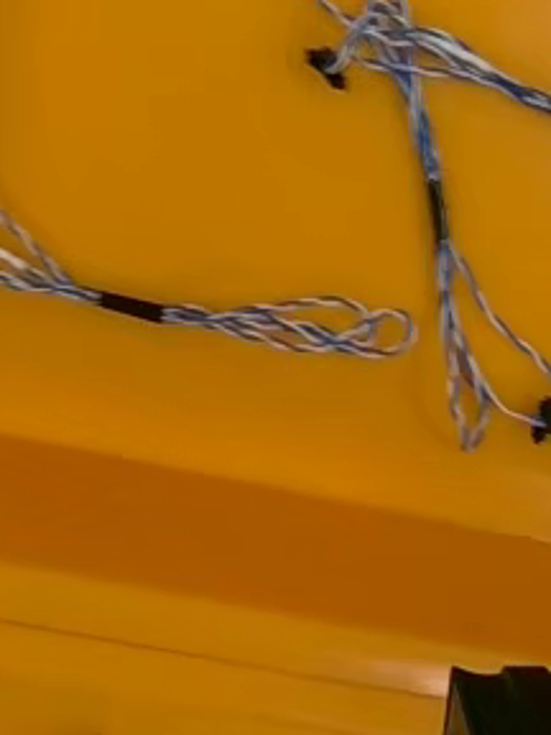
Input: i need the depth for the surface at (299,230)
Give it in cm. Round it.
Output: 30cm
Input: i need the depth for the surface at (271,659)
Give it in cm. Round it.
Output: 27cm
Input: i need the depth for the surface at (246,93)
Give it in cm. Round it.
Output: 28cm
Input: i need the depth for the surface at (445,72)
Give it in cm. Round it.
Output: 28cm
